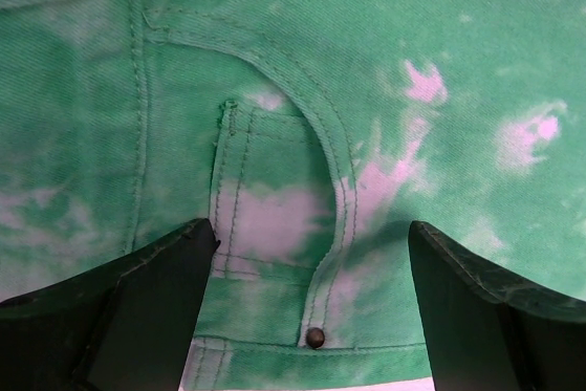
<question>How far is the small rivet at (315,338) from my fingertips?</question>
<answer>4.9 cm</answer>
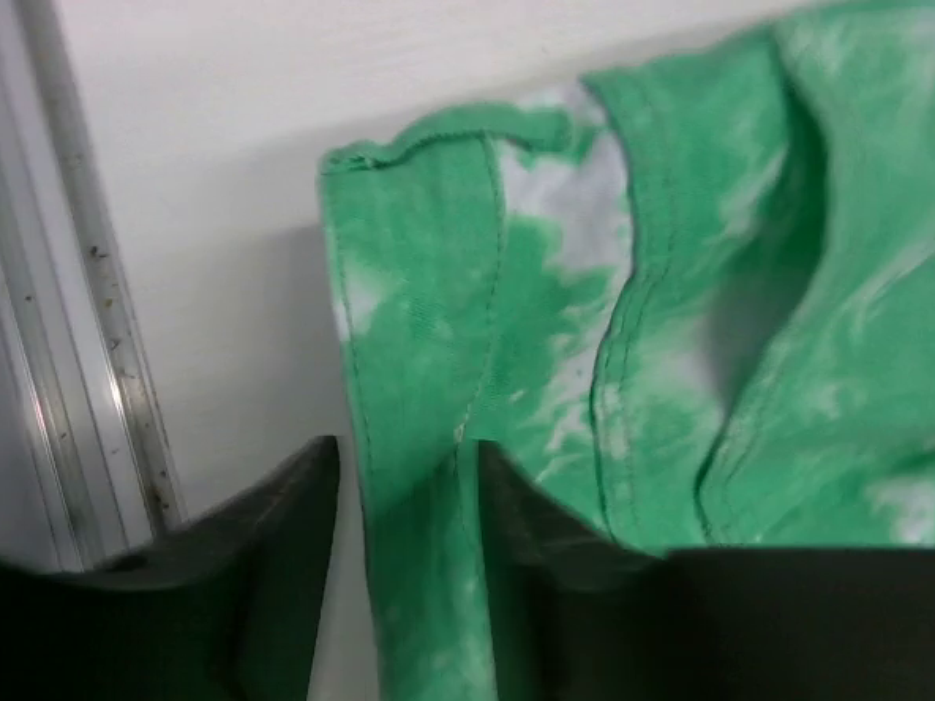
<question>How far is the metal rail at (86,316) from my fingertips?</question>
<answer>12.4 cm</answer>
